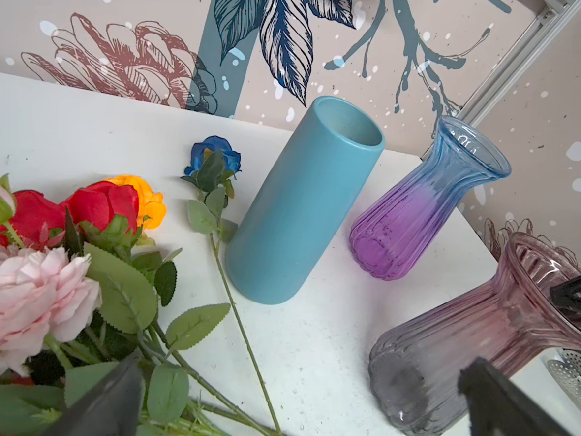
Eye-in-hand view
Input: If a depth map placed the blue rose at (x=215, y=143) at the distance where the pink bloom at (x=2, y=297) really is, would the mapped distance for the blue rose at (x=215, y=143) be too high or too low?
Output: too low
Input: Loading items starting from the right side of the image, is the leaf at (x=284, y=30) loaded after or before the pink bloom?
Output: before
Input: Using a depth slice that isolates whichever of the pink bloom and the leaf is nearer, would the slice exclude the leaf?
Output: yes
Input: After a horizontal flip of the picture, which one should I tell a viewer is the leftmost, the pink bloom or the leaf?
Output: the leaf
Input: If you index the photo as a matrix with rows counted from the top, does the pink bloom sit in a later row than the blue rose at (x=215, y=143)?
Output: yes
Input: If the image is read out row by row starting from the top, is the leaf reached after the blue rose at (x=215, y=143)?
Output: no
